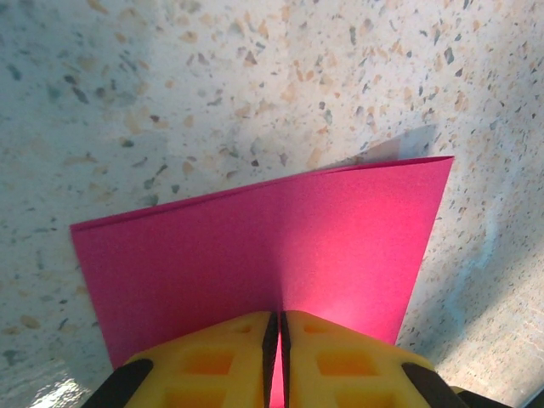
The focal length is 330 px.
**is the point at (538, 182) nearer to camera compared to the point at (410, 183)**
No.

**depth of the point at (384, 144)**
89 mm.

**need distance the point at (437, 146) to the point at (410, 183)**
16 mm.

**What depth would a depth sensor at the camera report for the point at (340, 145)?**
81 mm.

**Can you tell how far the point at (382, 179) is from the camera?**
90 mm.

**How far back from the lens is the point at (437, 146)?**
101 mm.

**Camera-to-point at (117, 244) range?**
60 mm.

